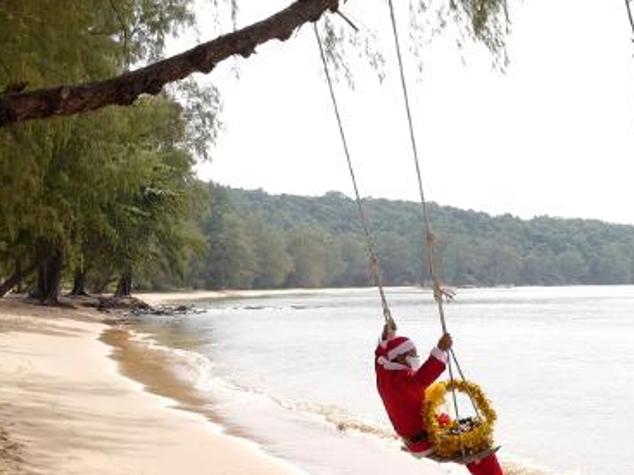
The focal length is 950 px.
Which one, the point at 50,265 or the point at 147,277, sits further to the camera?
the point at 147,277

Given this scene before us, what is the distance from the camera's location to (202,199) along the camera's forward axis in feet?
134

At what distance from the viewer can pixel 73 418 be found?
965 cm

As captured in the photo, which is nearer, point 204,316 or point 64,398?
point 64,398

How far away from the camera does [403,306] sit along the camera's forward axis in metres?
68.1

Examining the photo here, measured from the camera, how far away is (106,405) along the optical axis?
1119 centimetres

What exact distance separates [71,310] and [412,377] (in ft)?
112

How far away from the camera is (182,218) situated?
37882 mm

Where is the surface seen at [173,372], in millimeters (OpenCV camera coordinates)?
(-2541, 2418, 17295)

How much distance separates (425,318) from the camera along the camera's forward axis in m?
48.7

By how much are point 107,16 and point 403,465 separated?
4823mm

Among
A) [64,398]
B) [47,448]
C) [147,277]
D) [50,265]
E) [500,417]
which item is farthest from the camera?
[147,277]

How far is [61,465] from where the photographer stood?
7036mm

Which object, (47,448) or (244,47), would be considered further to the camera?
(47,448)

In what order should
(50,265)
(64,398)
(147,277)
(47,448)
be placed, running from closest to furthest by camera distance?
(47,448)
(64,398)
(50,265)
(147,277)

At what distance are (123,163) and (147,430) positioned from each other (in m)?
17.3

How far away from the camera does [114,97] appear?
5.26 m

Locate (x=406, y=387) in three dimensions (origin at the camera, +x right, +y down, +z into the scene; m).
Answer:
(0.49, 0.82, 5.10)

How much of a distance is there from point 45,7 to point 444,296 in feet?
12.4

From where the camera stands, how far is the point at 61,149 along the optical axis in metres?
17.7

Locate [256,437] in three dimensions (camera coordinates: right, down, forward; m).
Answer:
(-0.63, 2.12, 10.10)

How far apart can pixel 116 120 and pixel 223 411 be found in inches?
281

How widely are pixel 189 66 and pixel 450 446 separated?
255 cm
